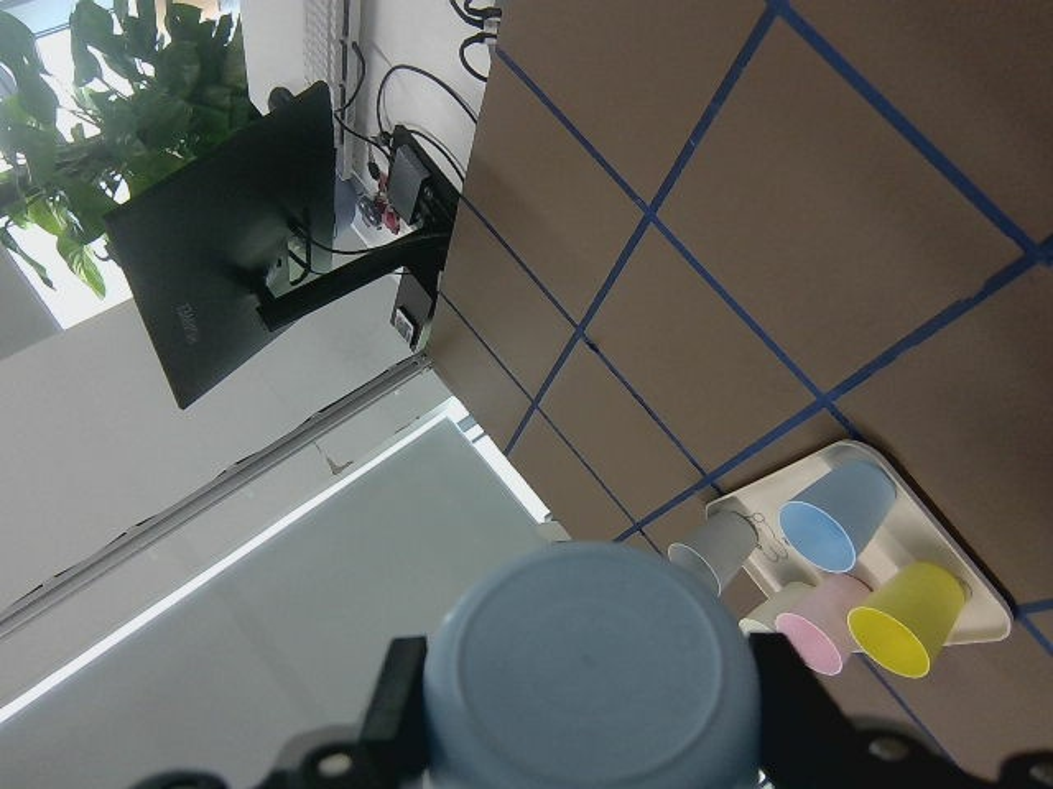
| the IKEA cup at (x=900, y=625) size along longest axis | 0.100 m. |
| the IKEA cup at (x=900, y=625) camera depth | 0.642 m. |
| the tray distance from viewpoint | 0.693 m. |
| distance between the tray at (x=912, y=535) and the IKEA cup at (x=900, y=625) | 0.091 m. |
